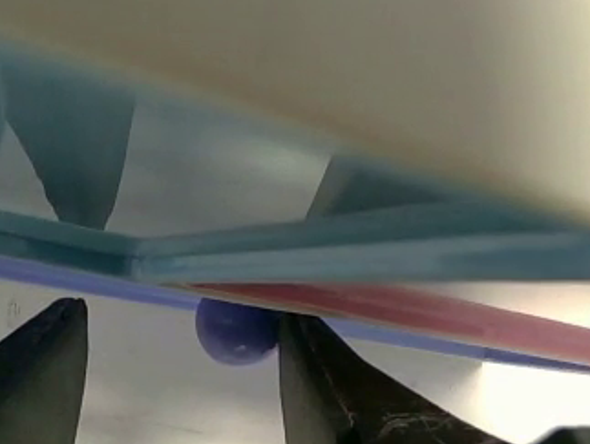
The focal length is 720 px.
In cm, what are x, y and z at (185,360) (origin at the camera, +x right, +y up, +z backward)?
(-2.9, -3.7, -18.8)

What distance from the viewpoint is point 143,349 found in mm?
182

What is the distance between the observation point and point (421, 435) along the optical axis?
0.080 meters

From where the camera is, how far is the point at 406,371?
0.228 meters

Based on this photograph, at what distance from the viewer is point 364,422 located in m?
0.084

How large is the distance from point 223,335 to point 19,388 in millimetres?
58

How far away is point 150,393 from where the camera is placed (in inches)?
7.18

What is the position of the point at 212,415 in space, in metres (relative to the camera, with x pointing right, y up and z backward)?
(-0.022, -0.052, -0.191)

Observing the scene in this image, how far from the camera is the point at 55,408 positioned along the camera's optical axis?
4.59 inches

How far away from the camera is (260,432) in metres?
0.198

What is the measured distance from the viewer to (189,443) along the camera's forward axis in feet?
0.613

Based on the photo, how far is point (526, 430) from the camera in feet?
0.829

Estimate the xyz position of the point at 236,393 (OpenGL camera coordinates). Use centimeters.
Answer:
(-1.6, -4.7, -19.6)
